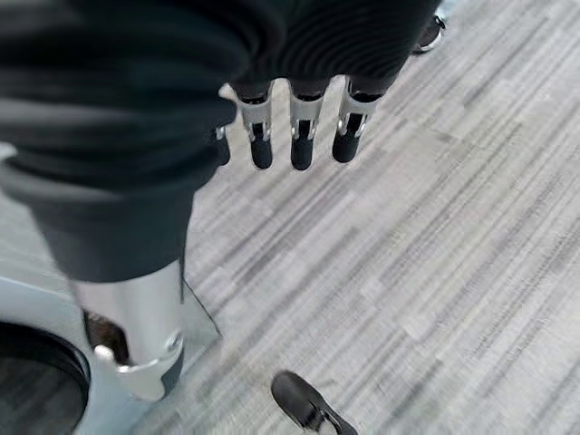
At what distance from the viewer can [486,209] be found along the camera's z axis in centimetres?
62.4

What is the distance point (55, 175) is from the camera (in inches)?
2.17

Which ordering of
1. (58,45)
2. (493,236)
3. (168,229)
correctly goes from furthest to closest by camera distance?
(493,236) > (168,229) > (58,45)

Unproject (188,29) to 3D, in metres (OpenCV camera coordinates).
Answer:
(-0.017, -0.039, 0.056)

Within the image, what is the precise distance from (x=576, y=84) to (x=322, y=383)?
928mm

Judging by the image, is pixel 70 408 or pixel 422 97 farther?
pixel 422 97

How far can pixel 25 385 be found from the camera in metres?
0.387

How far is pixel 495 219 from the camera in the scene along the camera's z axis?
2.000 feet

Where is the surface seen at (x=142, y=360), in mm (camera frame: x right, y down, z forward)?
(-43, 41, 92)

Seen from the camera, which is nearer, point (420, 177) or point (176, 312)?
point (176, 312)

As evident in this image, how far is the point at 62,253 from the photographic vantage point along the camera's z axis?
0.204 feet

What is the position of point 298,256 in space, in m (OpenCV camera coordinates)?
(0.056, 0.061, 0.713)

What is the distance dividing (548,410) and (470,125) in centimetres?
61.8

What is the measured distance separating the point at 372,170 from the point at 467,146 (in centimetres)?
22.2

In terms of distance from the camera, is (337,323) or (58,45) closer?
(58,45)

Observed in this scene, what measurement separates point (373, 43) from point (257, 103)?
7.6 centimetres

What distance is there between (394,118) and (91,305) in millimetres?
895

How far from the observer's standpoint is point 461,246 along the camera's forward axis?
60.7 cm

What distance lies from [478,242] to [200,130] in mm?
691

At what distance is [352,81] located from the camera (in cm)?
10.1

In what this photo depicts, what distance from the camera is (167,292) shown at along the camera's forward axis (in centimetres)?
8.1

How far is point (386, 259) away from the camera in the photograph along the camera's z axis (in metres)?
0.644

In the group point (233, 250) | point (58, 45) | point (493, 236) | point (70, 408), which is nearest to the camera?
point (58, 45)
